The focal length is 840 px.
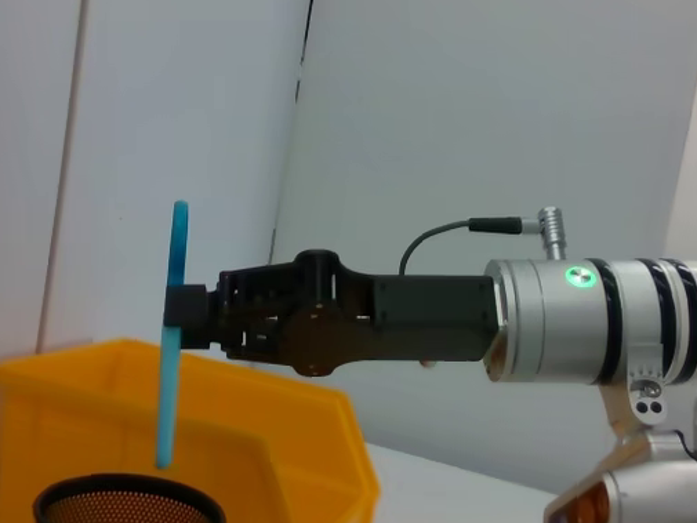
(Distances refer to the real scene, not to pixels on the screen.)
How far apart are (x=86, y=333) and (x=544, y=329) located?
0.383 m

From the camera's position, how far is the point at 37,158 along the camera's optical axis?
1.767ft

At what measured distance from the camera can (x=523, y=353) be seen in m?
0.388

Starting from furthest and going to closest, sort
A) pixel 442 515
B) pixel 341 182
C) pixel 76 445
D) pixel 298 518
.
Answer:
pixel 341 182, pixel 442 515, pixel 298 518, pixel 76 445

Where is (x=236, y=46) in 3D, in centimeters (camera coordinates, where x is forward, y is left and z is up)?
(77.3, 10.3, 19.8)

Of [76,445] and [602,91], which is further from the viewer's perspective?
[602,91]

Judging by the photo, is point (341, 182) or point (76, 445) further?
point (341, 182)

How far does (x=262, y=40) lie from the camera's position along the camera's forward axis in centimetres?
82.7

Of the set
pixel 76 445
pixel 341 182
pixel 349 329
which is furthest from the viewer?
pixel 341 182

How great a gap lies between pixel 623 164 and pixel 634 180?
1.8cm

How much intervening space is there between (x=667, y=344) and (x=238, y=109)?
0.519 m

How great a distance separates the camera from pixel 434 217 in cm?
90.7

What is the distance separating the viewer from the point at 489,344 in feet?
1.291

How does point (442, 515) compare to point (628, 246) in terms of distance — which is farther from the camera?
point (628, 246)

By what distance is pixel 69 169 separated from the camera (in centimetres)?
57.3

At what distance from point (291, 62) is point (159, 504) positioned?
0.609 m

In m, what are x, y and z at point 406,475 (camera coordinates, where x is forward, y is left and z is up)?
(0.801, -0.055, -0.203)

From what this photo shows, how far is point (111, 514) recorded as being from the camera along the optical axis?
0.399m

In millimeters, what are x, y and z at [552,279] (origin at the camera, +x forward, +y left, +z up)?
(396, -94, -8)

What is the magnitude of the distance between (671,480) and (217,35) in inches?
20.83

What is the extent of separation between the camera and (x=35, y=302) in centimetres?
56.8

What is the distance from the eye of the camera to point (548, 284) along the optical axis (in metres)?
0.393

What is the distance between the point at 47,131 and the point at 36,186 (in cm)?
3.7
